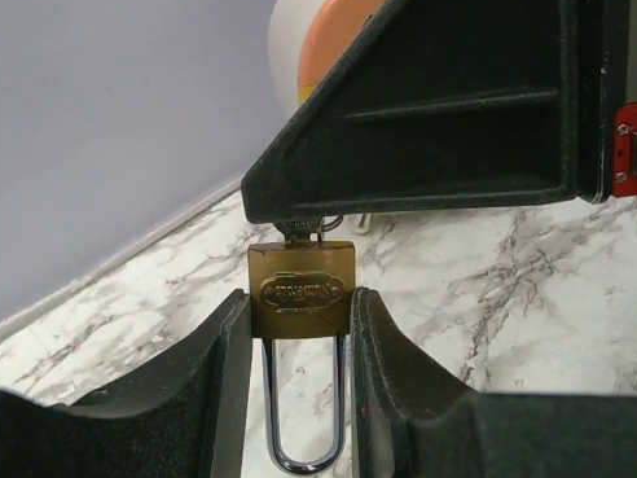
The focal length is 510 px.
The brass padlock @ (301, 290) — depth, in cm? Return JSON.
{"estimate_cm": 13.8}
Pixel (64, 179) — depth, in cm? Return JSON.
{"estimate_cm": 55.7}
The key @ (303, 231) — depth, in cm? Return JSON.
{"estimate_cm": 14.5}
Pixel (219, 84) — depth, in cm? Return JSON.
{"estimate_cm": 65.7}
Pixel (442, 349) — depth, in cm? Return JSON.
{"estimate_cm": 39.9}
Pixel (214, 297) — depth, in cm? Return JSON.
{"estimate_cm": 50.7}
